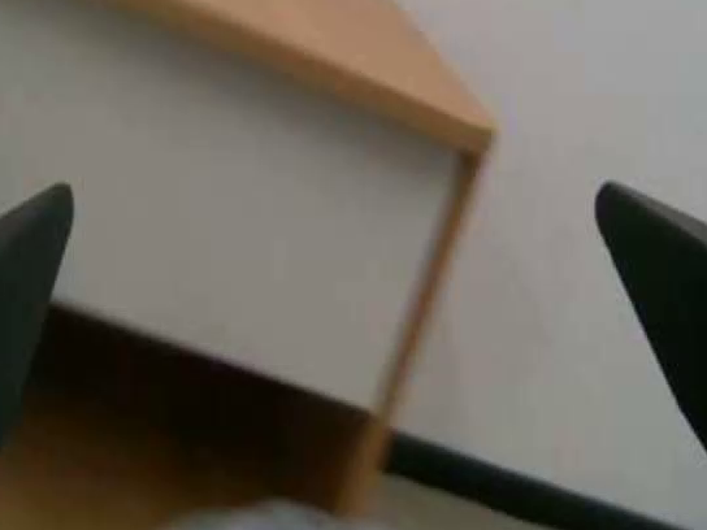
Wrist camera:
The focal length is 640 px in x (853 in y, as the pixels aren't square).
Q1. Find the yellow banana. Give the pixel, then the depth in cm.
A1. I can't find the yellow banana in this picture.

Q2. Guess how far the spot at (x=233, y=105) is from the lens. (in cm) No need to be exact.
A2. From the viewpoint of this photo, the spot at (x=233, y=105) is 34 centimetres away.

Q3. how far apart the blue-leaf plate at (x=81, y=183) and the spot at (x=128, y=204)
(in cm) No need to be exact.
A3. There isn't a blue-leaf plate in this view.

